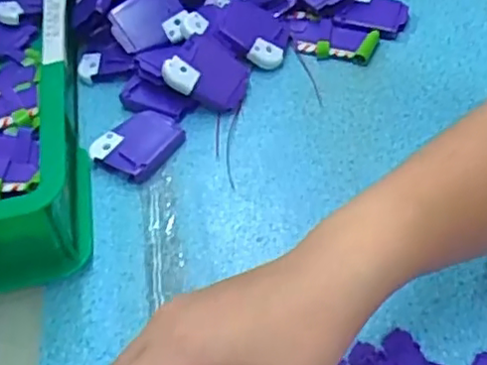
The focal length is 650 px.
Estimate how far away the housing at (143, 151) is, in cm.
49.4
